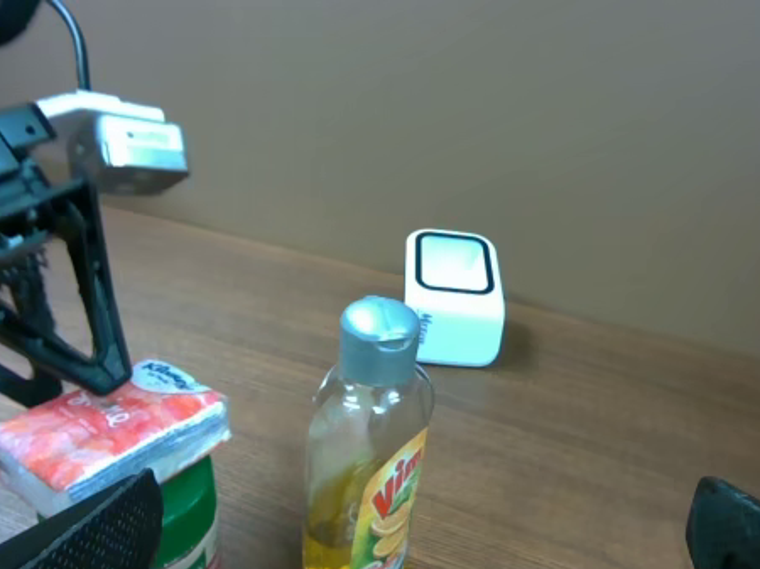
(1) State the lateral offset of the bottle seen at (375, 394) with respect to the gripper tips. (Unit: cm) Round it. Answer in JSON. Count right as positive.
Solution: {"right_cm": -2}
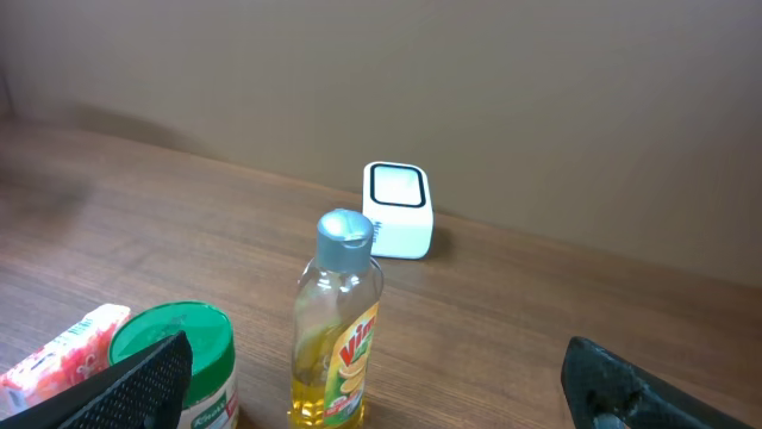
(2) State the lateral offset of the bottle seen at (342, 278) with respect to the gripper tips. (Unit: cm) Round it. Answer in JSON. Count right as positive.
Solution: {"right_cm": -2}
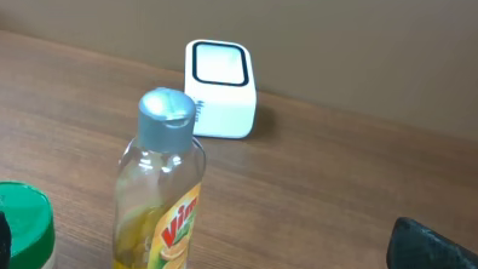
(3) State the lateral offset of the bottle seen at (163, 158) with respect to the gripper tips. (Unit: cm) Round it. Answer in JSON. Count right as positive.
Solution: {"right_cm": -2}
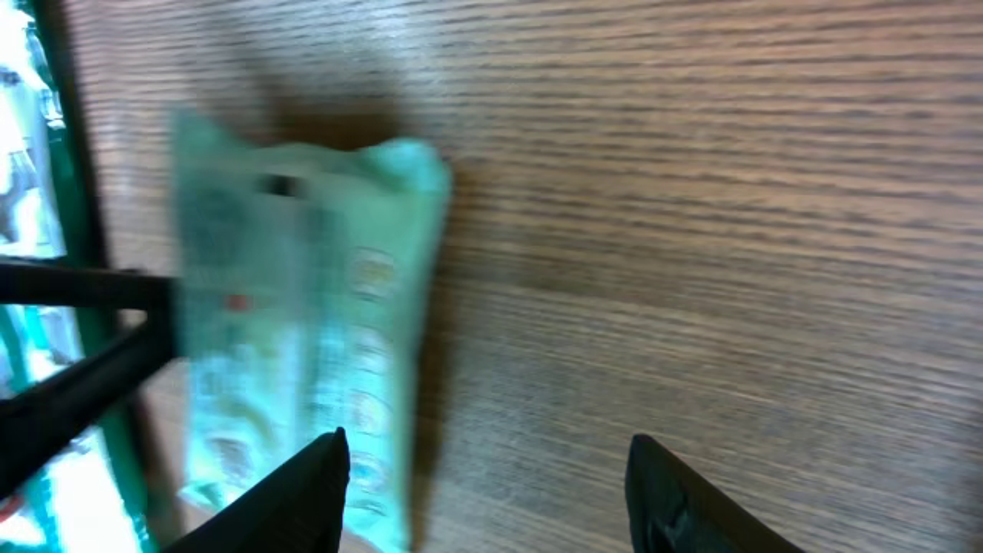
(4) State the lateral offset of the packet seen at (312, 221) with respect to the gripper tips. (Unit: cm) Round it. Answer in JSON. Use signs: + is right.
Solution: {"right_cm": -4}
